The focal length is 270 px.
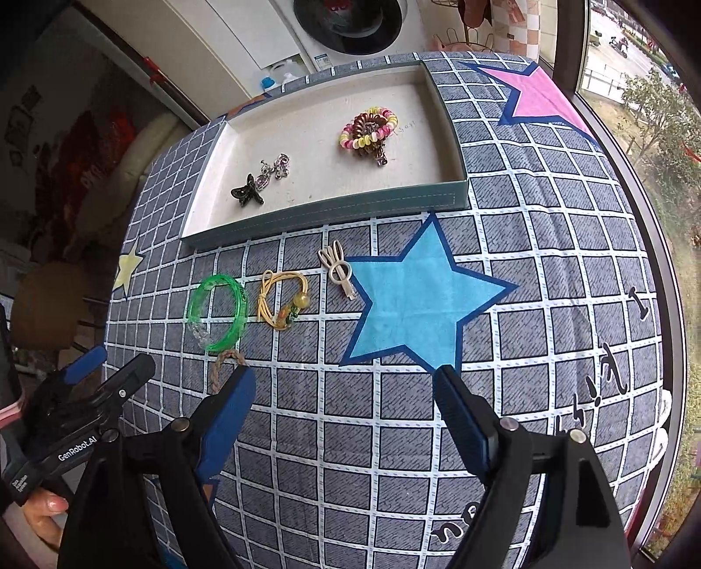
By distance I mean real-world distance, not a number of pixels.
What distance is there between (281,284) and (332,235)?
0.06m

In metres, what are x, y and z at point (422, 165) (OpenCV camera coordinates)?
(0.070, -0.119, 0.212)

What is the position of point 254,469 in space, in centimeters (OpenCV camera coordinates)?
(-7.9, 15.2, 19.6)

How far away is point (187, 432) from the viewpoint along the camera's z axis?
6.8 cm

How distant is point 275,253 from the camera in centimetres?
24.2

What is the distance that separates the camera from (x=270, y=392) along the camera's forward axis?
210 millimetres

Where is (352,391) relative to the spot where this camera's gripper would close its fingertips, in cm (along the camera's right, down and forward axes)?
(0.6, 3.1, 5.9)

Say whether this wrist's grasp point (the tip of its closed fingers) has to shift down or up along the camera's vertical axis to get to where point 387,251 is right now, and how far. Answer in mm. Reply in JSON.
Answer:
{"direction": "up", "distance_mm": 73}

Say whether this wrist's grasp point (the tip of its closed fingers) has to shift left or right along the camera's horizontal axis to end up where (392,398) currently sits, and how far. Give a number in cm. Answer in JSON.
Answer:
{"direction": "right", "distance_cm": 3.3}

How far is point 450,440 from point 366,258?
151 mm

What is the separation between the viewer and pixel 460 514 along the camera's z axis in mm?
135

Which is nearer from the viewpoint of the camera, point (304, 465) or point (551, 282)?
point (551, 282)

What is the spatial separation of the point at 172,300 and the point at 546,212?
1.324ft

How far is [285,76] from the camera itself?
0.98 meters

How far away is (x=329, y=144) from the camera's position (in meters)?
0.26

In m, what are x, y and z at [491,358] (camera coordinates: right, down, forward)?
(0.101, 0.041, 0.161)

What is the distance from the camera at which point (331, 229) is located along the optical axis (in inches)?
9.07

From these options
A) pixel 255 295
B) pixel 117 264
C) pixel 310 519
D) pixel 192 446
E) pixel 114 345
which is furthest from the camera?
pixel 117 264

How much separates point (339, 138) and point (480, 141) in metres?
0.15

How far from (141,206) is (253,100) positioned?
300mm

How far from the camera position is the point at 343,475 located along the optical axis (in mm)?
172

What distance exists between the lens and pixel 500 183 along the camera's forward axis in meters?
0.19

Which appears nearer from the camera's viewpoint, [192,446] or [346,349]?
[192,446]

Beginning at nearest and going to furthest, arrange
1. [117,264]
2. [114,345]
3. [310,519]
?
[310,519], [114,345], [117,264]

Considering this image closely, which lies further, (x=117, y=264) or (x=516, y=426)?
(x=117, y=264)

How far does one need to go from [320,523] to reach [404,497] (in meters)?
0.08

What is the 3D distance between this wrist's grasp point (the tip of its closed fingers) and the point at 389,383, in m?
0.07
